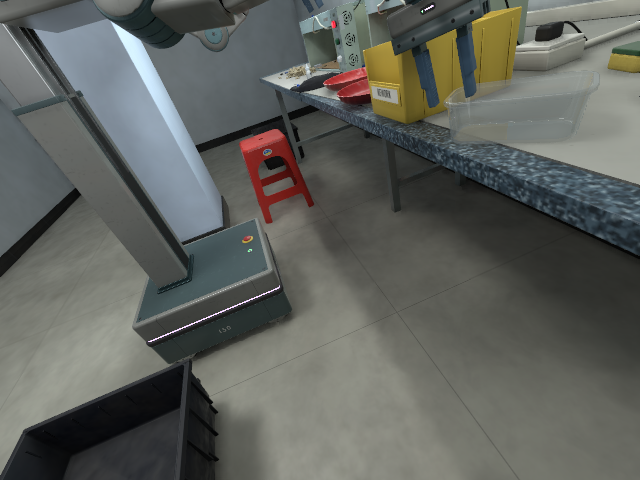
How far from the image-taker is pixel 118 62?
1.240 meters

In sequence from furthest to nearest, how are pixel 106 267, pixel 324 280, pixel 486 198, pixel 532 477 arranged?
pixel 106 267
pixel 486 198
pixel 324 280
pixel 532 477

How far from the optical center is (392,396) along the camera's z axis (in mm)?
845

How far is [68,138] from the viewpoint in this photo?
783 mm

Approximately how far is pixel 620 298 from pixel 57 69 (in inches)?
69.02

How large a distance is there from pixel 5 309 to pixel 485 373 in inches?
103.79

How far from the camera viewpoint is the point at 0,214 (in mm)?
2467

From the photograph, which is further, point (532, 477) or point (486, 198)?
point (486, 198)

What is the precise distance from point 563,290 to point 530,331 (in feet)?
0.704

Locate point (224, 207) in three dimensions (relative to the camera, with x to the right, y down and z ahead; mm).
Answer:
(-653, -222, 2001)

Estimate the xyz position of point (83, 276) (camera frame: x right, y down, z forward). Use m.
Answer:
(-1.546, 0.239, 1.913)

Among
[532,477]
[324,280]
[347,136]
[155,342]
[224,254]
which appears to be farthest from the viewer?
[347,136]

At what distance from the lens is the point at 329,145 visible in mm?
2712

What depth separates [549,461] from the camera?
65.3 centimetres

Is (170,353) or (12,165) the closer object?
(170,353)

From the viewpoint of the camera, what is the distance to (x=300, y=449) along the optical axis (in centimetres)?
79.8

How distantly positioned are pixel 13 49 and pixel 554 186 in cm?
109.7

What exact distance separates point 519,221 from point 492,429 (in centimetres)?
89.9

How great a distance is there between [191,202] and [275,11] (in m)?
2.891

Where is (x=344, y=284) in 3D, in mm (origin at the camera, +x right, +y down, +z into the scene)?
(105, 190, 1249)

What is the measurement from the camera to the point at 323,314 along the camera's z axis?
1.149m

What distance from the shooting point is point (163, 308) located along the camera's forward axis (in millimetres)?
1015

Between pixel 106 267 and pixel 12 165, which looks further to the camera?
pixel 12 165
